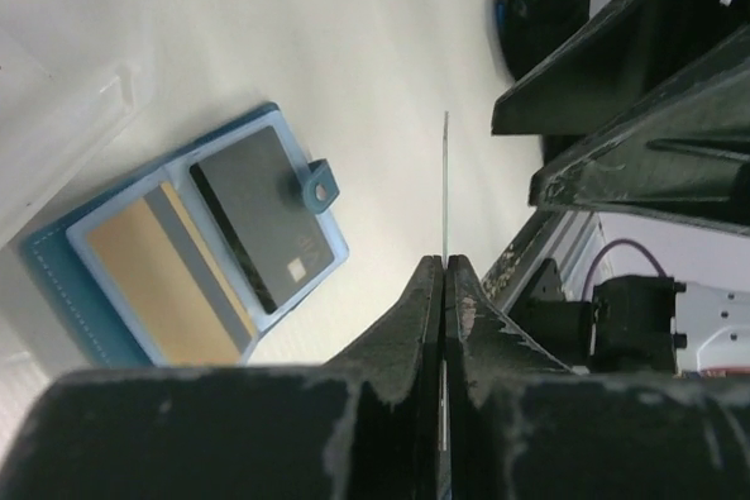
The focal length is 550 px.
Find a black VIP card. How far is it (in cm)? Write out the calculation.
Position in the image: (244, 177)
Edges: (229, 146), (304, 286)
Apparent span = √((304 - 229)² + (286 - 146)²) = 159 px
Actual span ≈ 8.4 cm
Distance from the camera = focal length · actual span / apparent span = 550 · 8.4 / 159 = 29.1 cm
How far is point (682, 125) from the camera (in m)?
0.15
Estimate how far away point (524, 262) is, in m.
0.57
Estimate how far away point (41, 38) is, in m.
0.20
